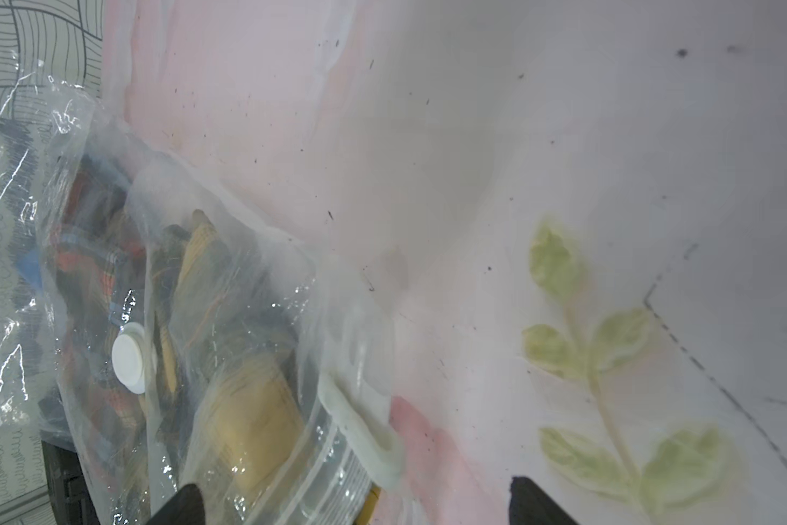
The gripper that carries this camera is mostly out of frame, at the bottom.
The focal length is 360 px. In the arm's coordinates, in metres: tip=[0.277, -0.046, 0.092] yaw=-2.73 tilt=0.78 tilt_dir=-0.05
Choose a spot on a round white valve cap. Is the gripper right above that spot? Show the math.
Round white valve cap: pixel (128, 364)
Going straight down, the gripper lands at: (480, 402)
Error right in the picture: about -0.265 m
Error up in the picture: about -0.028 m (as if seen from straight overhead; perspective puts the point's pixel above the landing spot)
Picture right, in the arm's axes = (cos(yaw), sin(yaw)) = (cos(-2.73), sin(-2.73)) = (-0.916, -0.400)
Picture up, in the arm's axes = (-sin(yaw), cos(yaw)) = (0.400, -0.916)
Move = error right * picture right + error up * picture up = -0.265 * (-0.916, -0.400) + (-0.028) * (0.400, -0.916) = (0.232, 0.132) m
New position = tip + move = (0.277, -0.046) + (0.232, 0.132) = (0.509, 0.086) m
Length of the move = sqrt(0.232^2 + 0.132^2) = 0.267 m
Lined up (within 0.02 m)? 0.267 >= 0.02, so no
